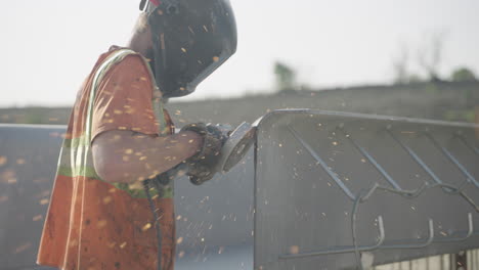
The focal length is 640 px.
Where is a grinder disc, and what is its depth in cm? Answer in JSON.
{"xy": [236, 146], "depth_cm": 180.0}
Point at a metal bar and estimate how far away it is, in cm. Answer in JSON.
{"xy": [343, 248], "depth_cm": 203.3}
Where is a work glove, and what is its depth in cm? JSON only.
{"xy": [206, 151], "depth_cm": 179.9}
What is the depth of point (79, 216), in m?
1.670
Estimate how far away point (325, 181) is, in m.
2.039
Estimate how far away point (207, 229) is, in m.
2.639
